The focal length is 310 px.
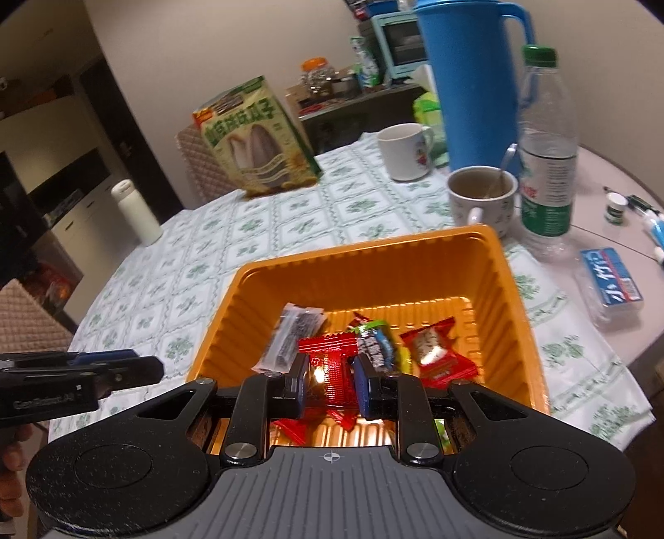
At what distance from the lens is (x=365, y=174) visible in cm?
57.3

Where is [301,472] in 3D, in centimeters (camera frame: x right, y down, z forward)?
(-0.5, 3.5, 5.1)

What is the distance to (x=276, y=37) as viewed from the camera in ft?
3.482

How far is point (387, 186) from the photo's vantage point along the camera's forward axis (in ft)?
1.659

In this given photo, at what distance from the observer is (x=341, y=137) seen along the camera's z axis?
1387 millimetres

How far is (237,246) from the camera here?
524 mm

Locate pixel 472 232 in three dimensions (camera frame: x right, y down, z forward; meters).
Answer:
(0.128, -0.049, 0.258)

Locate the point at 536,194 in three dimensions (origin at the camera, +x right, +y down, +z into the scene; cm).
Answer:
(19.9, -9.0, 24.3)

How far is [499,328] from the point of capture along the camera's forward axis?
8.21 inches

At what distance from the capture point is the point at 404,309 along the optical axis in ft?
1.013

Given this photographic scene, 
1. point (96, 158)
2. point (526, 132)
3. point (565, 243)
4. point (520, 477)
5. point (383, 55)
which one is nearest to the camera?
point (520, 477)

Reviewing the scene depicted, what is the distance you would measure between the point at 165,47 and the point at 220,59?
0.302m

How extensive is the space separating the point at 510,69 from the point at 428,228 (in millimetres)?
256

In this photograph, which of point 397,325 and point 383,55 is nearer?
point 397,325

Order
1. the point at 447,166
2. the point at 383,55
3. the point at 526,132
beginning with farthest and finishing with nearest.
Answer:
the point at 383,55, the point at 447,166, the point at 526,132

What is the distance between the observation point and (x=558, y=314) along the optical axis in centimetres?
22.8

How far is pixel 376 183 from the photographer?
0.529 metres

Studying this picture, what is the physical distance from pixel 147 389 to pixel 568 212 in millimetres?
533

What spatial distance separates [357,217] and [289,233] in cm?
11.5

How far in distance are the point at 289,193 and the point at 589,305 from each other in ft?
1.839

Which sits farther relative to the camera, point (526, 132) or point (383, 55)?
point (383, 55)

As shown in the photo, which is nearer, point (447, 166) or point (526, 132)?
point (526, 132)
